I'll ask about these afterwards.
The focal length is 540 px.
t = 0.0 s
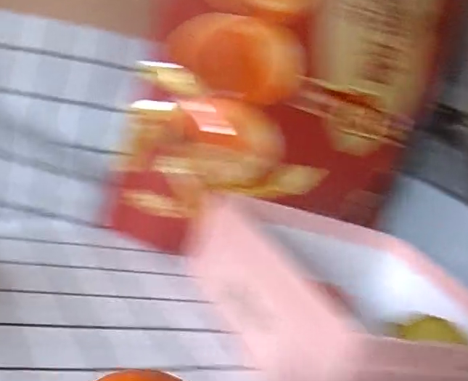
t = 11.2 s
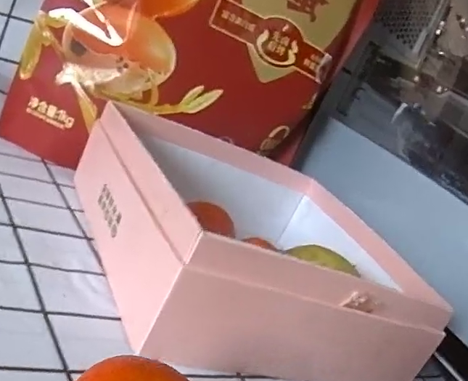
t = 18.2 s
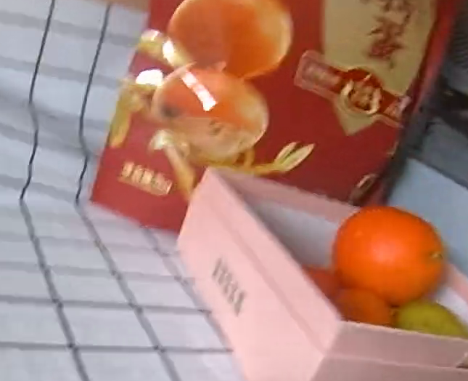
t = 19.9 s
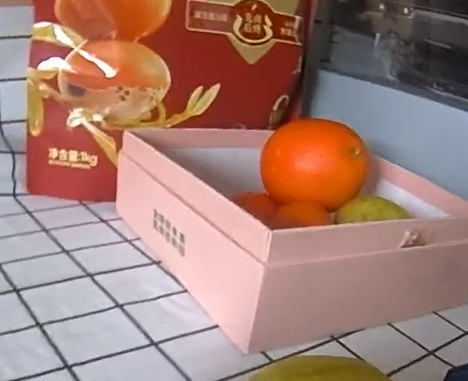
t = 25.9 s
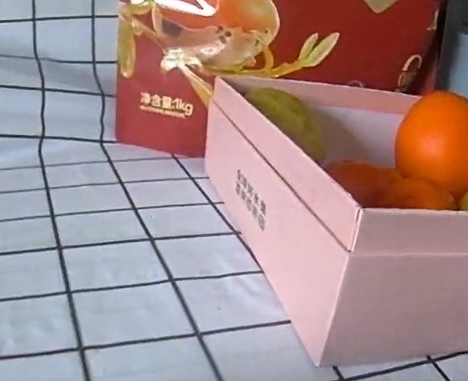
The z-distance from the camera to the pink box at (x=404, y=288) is 0.198 m.
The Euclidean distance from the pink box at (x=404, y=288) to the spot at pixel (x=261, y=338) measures 0.063 m.
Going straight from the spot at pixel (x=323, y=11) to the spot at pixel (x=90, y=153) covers 0.196 m.
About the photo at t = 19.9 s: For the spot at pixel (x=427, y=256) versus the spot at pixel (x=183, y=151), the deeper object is the spot at pixel (x=183, y=151).
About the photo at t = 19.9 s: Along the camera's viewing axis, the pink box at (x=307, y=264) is 0.267 m out.
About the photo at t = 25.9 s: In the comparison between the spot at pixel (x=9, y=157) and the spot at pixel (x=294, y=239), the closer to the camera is the spot at pixel (x=294, y=239).
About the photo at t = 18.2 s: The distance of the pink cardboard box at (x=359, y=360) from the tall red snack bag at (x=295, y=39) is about 0.257 m.
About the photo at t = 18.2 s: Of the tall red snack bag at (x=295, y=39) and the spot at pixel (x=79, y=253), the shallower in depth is the spot at pixel (x=79, y=253).
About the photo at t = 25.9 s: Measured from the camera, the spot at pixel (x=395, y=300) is 0.200 m away.
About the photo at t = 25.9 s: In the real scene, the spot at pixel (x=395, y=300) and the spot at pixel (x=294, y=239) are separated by 0.051 m, point to point.
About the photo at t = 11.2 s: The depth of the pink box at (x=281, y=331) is 0.263 m.
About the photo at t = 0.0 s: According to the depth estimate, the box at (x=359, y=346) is 0.247 m from the camera.
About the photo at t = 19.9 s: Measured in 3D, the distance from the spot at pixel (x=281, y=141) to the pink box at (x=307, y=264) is 0.130 m.
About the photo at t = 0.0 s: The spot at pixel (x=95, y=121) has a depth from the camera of 0.474 m.
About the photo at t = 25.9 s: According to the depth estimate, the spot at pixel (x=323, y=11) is 0.366 m from the camera.
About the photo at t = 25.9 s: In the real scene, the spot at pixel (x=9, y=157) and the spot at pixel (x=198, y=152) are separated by 0.136 m, point to point.
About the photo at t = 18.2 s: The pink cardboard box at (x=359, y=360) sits 0.237 m from the camera.
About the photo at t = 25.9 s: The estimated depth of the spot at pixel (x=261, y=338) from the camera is 0.217 m.
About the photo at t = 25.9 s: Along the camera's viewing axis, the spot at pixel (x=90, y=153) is 0.388 m out.
